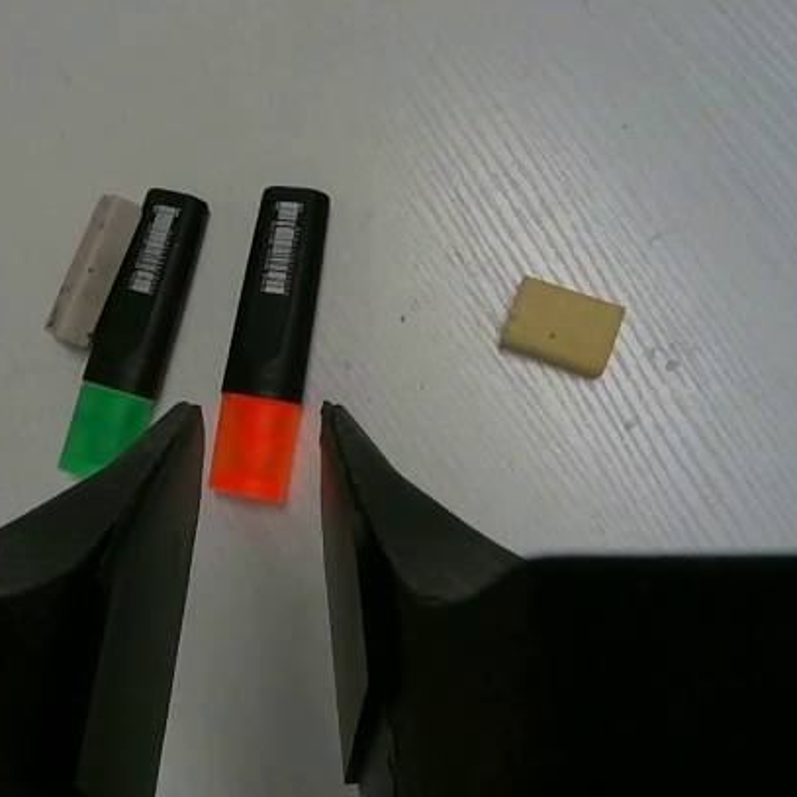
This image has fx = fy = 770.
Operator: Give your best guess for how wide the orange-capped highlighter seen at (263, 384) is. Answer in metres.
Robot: Around 0.025 m
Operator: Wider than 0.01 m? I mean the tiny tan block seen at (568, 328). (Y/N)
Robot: Y
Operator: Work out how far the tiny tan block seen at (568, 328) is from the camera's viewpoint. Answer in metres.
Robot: Around 0.235 m
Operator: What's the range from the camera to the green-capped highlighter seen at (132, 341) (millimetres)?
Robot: Around 263 mm
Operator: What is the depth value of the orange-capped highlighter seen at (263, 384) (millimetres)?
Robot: Around 250 mm
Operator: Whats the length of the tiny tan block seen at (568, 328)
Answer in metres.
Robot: Around 0.032 m
